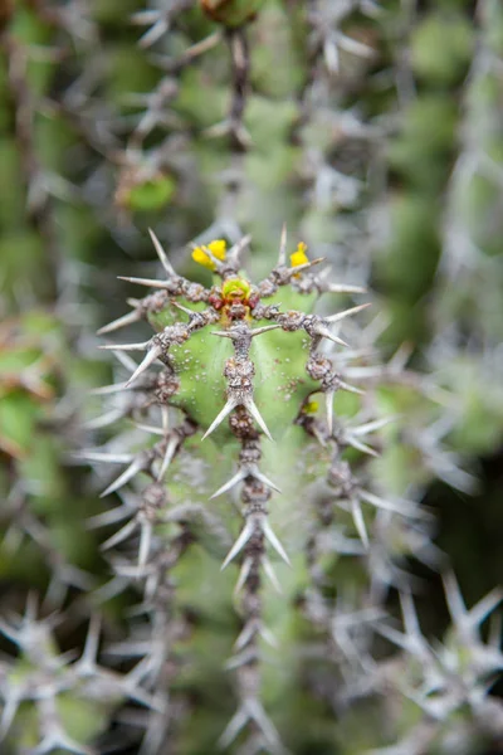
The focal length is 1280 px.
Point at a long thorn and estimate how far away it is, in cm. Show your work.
Pixel: (145, 282)
Edge pixels: (117, 277), (169, 286)
Span in the image = √((169 − 117)² + (286 − 277)²) = 53 px
Physical span ≈ 1.1 cm
Distance from the camera = focal length × physical span ÷ span in the image = 1280 × 1.1 ÷ 53 = 26.6 cm
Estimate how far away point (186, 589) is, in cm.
30.9
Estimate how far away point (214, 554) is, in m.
0.303
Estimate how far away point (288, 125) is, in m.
0.334
